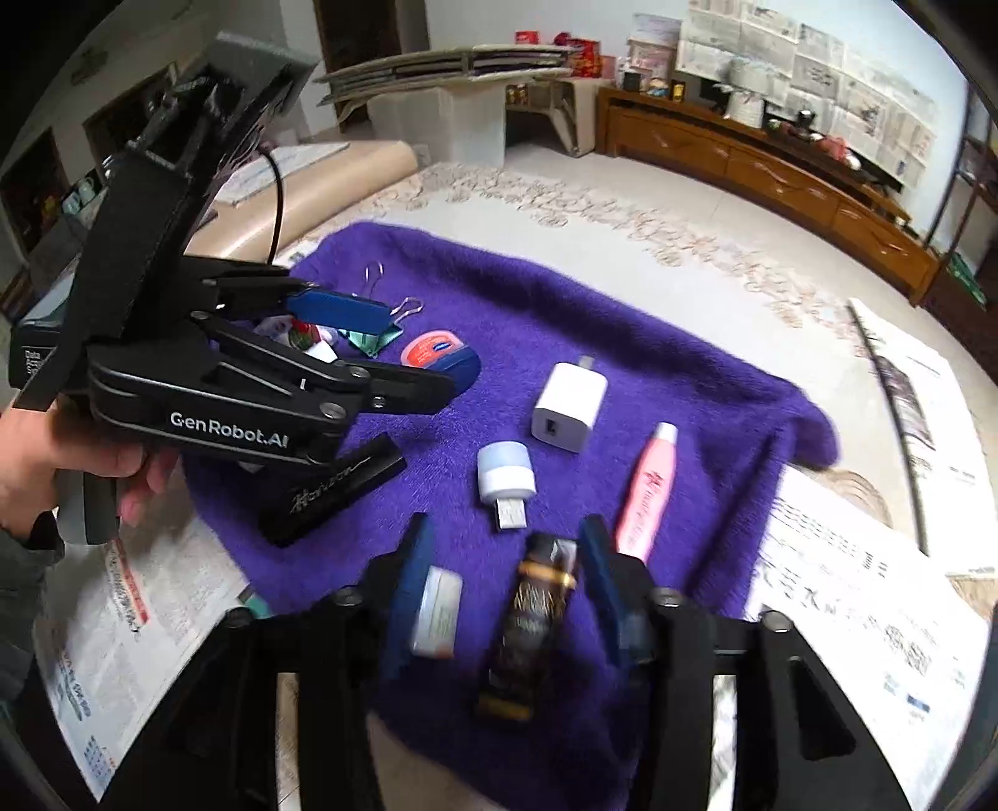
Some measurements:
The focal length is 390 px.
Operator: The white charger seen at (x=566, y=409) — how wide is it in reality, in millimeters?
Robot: About 26 millimeters.
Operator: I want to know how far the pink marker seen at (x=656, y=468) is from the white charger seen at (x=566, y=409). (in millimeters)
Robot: That's roughly 48 millimeters.
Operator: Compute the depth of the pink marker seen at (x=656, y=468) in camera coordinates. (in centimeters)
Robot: Its depth is about 15.9 centimeters.
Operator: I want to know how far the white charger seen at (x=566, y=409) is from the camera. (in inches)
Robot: About 6.3 inches from the camera.
